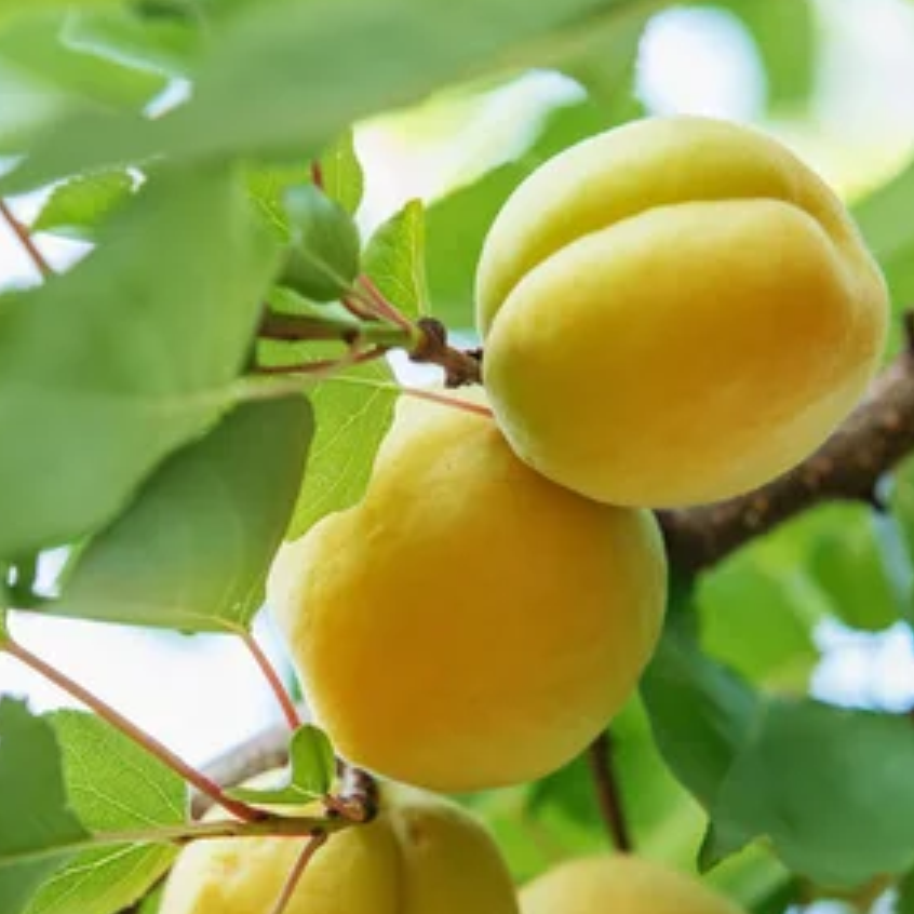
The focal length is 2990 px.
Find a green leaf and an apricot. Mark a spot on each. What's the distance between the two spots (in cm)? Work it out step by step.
Green leaf: pixel (92, 377), depth: about 30.8 cm
Apricot: pixel (675, 312), depth: about 36.3 cm
Difference across the image: about 6.6 cm
Depth difference = 36.3 - 30.8 = 5.5 cm
Straight-line distance = sqrt(difference across the image^2 + depth difference^2) = sqrt(6.6^2 + 5.5^2) = 8.6 cm
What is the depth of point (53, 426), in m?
0.303
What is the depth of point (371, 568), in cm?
39.3
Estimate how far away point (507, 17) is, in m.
0.306
